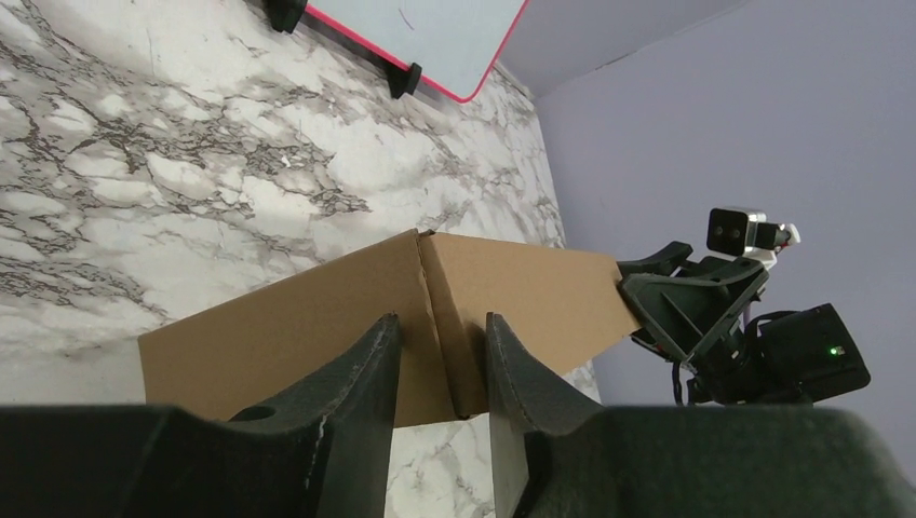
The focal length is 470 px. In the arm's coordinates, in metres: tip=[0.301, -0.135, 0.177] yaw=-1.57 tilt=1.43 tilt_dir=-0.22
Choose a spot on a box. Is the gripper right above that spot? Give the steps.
Box: pixel (233, 353)
Spot straight below the gripper: (439, 323)
Error right in the picture ≈ -0.010 m
Error up in the picture ≈ 0.001 m
Picture right, in the arm's axes = (cos(yaw), sin(yaw)) = (cos(-1.57), sin(-1.57)) = (0.001, -1.000)
Picture up, in the arm's axes = (-sin(yaw), cos(yaw)) = (1.000, 0.001)
Move = error right × picture right + error up × picture up = -0.010 × (0.001, -1.000) + 0.001 × (1.000, 0.001) = (0.001, 0.010) m
Goal = tip + move = (0.301, -0.135) + (0.001, 0.010) = (0.302, -0.125) m
Length of the move = √(0.001² + 0.010²) = 0.010 m
Lined up (within 0.02 m)? 0.010 < 0.02, so yes
